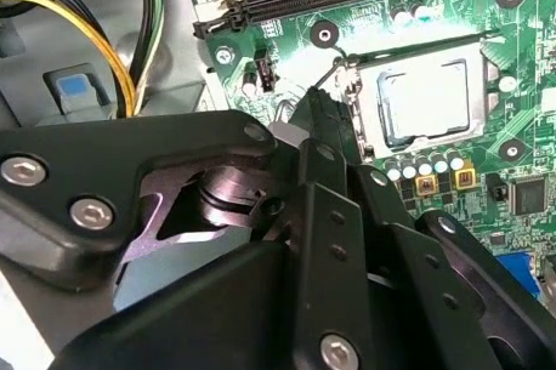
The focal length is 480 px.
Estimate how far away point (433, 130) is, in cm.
21.9
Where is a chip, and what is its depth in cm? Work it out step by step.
Pixel: (526, 193)
Edges: (510, 199), (546, 194)
Apparent span = √((546 - 510)² + (199 - 194)²) = 36 px
Real span ≈ 1.7 cm
Distance from the camera = focal length × real span / apparent span = 480 × 1.7 / 36 = 22.7 cm
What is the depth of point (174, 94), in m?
0.23
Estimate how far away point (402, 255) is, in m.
0.09
